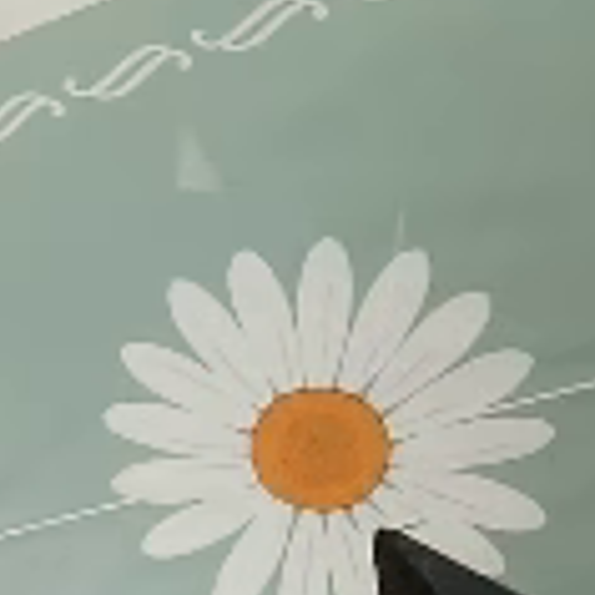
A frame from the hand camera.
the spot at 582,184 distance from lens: 0.310 m.
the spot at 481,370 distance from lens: 0.325 m.
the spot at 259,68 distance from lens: 0.307 m.
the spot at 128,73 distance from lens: 0.309 m.
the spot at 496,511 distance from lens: 0.337 m.
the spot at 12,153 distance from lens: 0.317 m.
